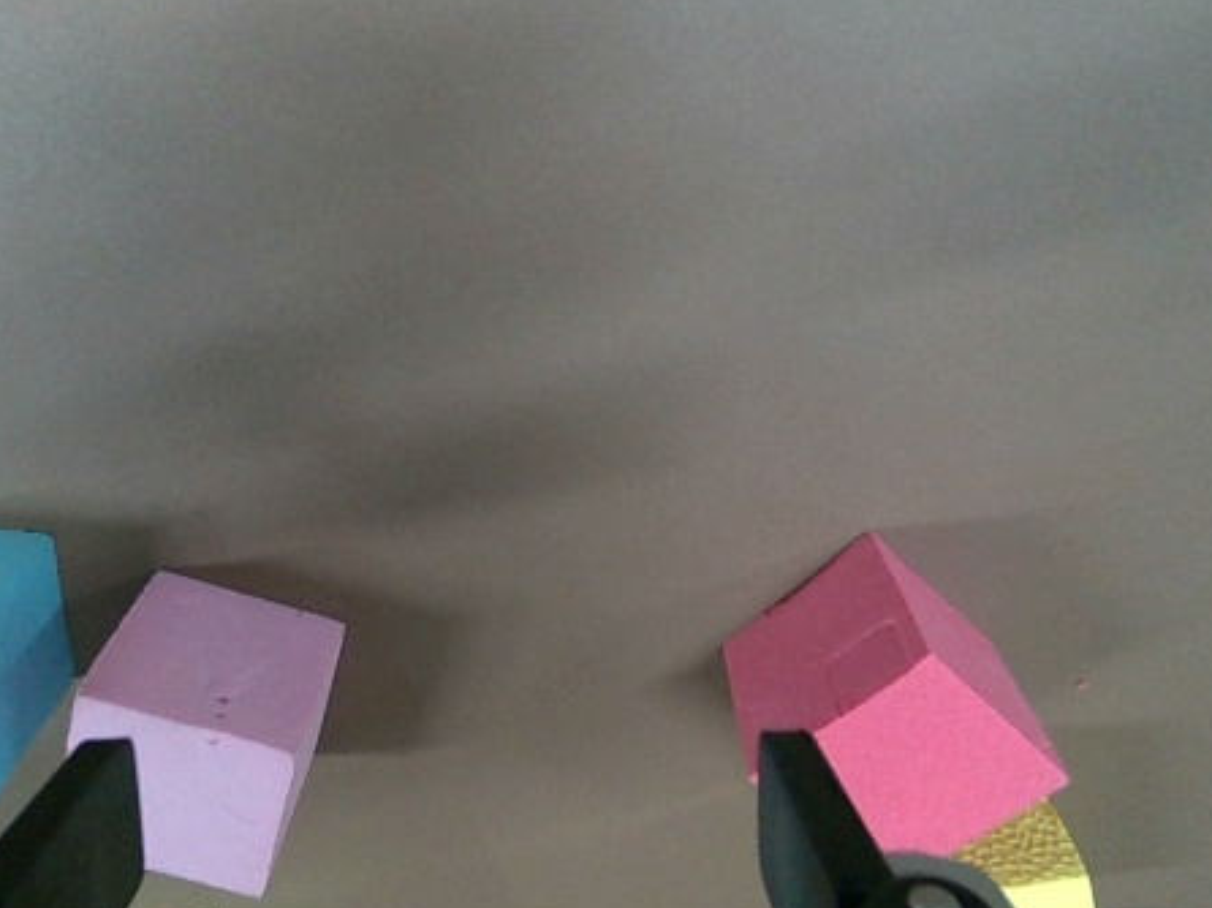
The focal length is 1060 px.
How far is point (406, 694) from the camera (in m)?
0.349
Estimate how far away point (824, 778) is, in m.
0.132
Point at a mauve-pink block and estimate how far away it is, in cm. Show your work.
Location: (210, 729)
Edges: (152, 871), (233, 592)
Size in the image = √((233 - 152)² + (871 - 592)²) = 291 px
True size ≈ 8.2 cm
Depth = focal length · true size / size in the image = 1060 · 8.2 / 291 = 29.9 cm
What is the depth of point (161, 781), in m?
0.292
